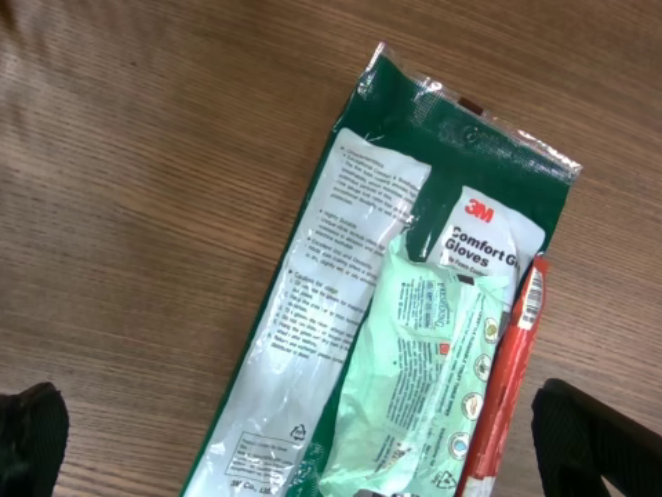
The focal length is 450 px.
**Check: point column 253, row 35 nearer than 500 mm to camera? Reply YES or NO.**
YES.

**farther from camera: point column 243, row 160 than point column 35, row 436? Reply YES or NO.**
YES.

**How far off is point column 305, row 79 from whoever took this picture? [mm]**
235 mm.

